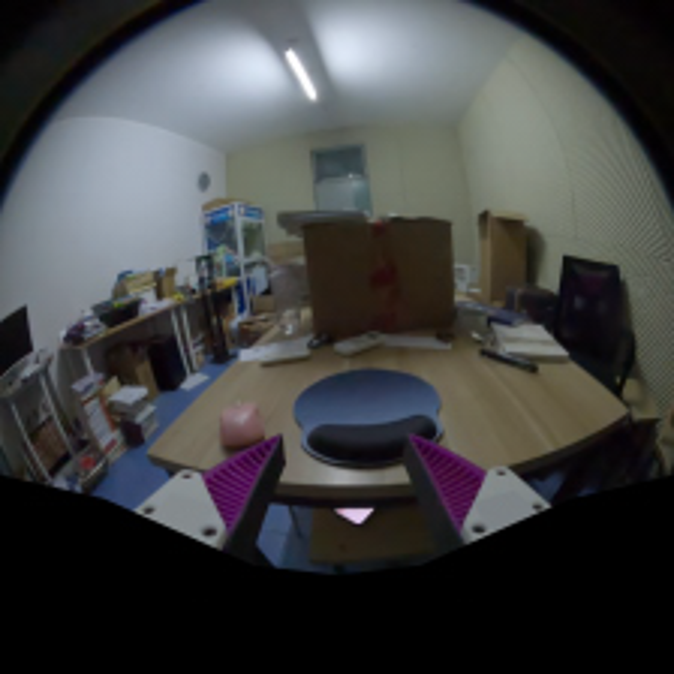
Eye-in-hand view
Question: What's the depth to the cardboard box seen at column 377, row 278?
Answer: 68.9 centimeters

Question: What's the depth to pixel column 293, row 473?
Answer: 27.1 centimeters

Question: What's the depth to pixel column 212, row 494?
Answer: 8.0 centimeters

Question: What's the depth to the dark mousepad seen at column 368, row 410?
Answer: 38.0 centimeters

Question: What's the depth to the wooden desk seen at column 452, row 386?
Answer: 42.3 centimeters

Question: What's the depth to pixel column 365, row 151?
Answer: 335.9 centimeters

